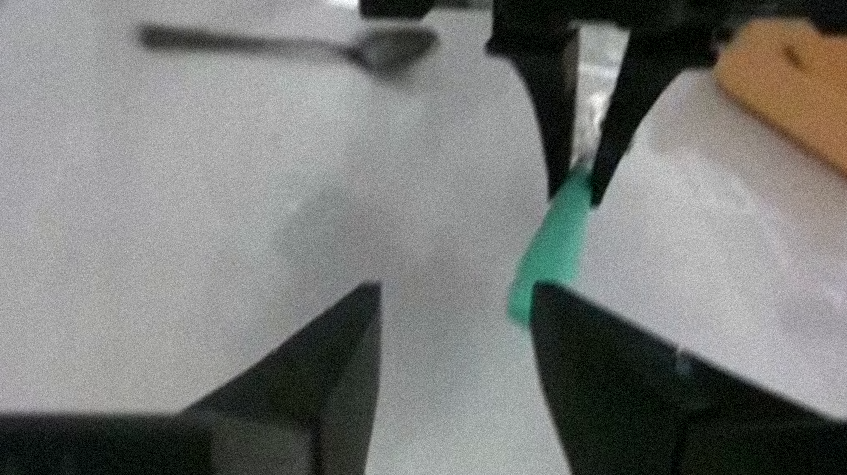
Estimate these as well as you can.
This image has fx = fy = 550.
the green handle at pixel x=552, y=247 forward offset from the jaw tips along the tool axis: 2.9 inches
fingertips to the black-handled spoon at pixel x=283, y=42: 10.1 inches
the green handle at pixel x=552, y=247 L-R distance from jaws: right 1.6 inches
